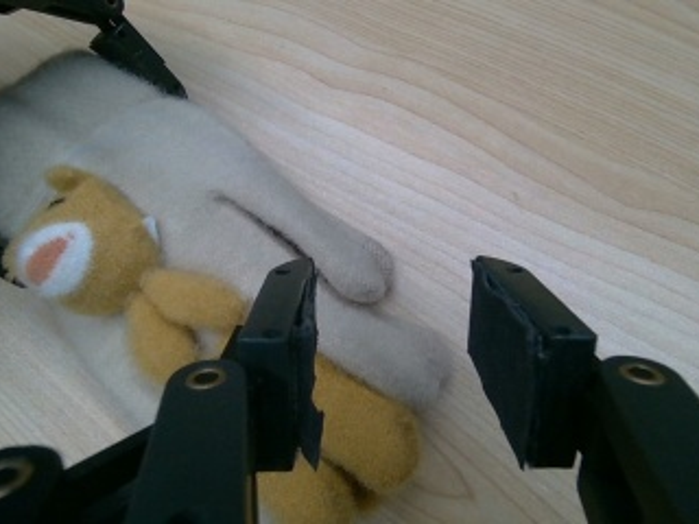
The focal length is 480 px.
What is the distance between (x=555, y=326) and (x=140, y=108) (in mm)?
158

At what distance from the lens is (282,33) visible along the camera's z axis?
228 millimetres

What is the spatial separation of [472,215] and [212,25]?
0.524ft

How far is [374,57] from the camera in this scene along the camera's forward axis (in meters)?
0.218

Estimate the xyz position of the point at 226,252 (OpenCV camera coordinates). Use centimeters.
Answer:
(-3.9, -0.3, 15.0)

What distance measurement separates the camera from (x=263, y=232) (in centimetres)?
15.9

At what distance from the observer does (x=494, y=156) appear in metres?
0.194

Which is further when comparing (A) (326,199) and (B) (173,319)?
(A) (326,199)

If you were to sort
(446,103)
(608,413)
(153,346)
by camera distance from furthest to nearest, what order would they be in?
(446,103), (153,346), (608,413)

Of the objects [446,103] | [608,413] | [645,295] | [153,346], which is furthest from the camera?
[446,103]

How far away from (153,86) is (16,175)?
58 mm

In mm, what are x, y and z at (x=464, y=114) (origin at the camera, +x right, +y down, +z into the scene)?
(49, -63, 203)

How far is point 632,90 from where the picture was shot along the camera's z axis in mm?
202

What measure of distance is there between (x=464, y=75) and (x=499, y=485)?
0.166m

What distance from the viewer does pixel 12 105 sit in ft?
0.550

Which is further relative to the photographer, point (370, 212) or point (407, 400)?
point (370, 212)

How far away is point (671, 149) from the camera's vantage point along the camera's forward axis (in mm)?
190

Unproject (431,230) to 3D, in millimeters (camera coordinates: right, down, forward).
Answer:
(31, -12, 182)

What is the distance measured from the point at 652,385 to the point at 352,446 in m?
0.086

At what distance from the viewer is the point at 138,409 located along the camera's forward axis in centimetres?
15.0

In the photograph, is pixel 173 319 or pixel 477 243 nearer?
pixel 173 319

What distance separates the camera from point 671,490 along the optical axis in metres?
0.049

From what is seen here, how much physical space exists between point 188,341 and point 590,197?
15.6 centimetres
